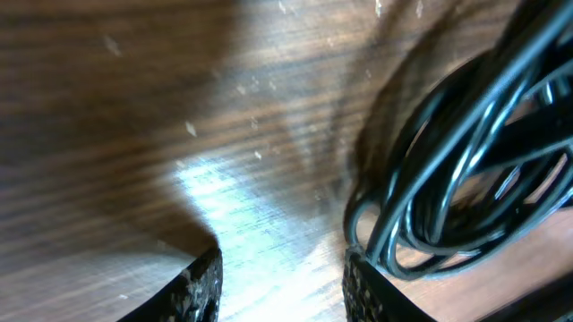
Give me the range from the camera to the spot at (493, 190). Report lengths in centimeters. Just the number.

12.7

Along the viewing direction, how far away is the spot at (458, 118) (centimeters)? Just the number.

7.4

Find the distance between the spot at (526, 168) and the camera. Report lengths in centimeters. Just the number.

11.8

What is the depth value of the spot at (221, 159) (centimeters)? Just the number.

7.7

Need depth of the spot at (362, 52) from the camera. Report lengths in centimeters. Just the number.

7.5

